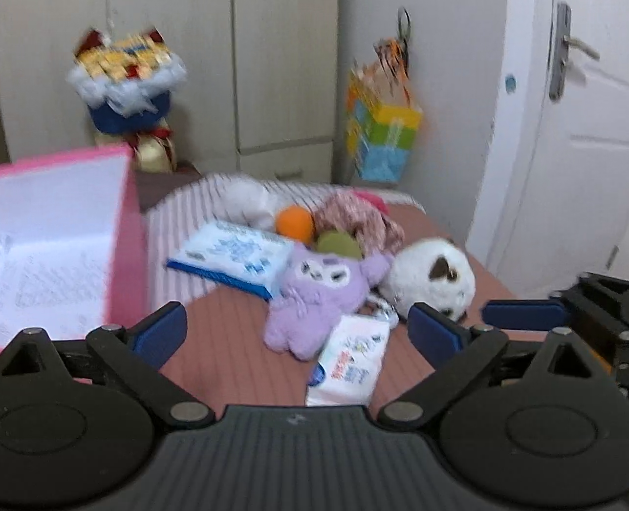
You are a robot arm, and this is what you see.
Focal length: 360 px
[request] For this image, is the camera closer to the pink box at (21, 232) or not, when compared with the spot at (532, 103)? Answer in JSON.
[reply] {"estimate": true}
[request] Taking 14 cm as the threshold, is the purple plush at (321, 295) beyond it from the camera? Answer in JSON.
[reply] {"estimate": true}
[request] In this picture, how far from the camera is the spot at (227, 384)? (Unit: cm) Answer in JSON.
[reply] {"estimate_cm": 24.7}
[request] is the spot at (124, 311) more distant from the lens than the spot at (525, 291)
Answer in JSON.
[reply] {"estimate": false}
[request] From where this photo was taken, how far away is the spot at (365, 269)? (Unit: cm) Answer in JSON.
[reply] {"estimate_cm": 29.6}
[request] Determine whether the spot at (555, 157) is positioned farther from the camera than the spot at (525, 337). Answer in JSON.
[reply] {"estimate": true}
